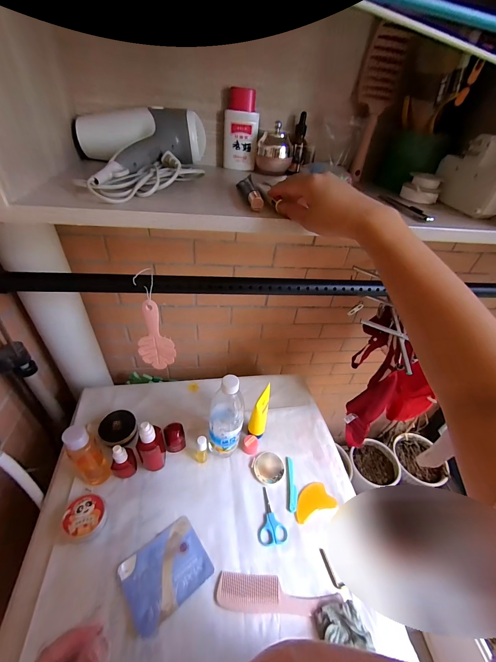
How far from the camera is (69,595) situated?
0.43 m

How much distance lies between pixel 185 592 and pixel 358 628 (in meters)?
0.27

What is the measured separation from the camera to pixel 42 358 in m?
0.76

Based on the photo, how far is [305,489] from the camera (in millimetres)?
569

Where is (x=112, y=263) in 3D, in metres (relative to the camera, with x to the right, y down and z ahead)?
(-0.351, -0.175, 0.716)

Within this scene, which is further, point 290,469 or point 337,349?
point 337,349

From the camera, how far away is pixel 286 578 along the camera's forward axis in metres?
0.47

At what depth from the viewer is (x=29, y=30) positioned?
0.36 metres

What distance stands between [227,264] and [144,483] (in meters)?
0.55

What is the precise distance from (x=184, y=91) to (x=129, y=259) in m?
0.38

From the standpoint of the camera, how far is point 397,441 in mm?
1390

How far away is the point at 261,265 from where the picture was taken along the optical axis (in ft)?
2.49

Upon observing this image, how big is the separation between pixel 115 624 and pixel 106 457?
0.816ft

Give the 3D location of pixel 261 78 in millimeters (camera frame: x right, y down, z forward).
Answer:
(24, -452, 494)

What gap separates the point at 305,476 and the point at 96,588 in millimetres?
416

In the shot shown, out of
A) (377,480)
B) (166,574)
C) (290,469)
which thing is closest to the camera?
(166,574)

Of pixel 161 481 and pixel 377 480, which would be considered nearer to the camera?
pixel 161 481

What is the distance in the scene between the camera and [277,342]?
97.1 centimetres

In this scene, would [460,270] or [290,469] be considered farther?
[460,270]

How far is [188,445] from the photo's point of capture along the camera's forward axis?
2.065ft

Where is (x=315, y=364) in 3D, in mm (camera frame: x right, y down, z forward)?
(266, 133, 1082)

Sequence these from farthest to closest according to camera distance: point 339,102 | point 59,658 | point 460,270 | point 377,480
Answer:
point 377,480 > point 460,270 > point 339,102 > point 59,658

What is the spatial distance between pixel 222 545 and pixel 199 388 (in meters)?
0.35
